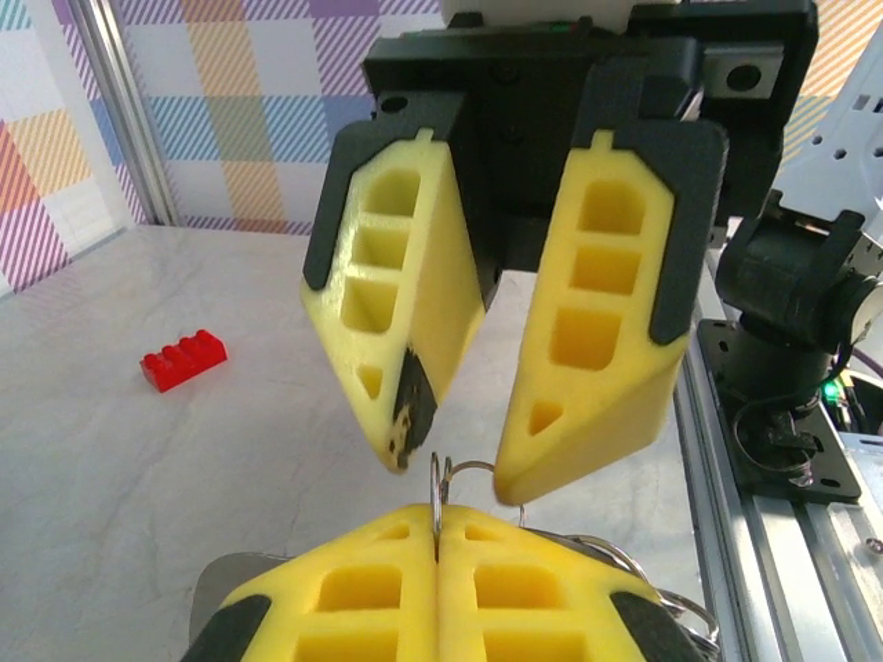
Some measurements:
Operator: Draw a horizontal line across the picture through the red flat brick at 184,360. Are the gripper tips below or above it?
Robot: below
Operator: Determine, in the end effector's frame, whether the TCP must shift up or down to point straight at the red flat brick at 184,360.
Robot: down
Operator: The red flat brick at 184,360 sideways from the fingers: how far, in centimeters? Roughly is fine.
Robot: 21 cm left
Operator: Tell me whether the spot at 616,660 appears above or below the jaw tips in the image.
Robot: below
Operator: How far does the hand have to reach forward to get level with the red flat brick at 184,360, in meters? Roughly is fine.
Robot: 0.34 m
